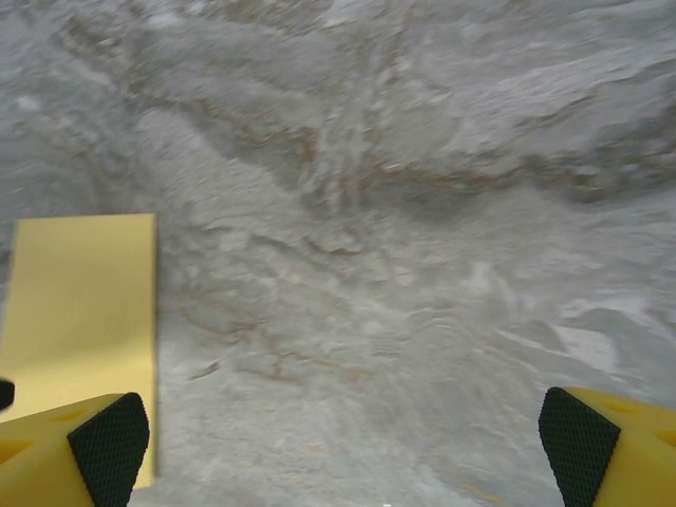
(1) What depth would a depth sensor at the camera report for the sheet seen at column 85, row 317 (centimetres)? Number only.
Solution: 30
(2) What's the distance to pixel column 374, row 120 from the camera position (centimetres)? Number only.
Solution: 29
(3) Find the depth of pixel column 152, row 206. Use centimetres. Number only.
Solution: 32
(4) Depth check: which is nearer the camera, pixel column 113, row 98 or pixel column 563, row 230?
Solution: pixel column 563, row 230
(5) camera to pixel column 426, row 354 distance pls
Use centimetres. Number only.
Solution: 25
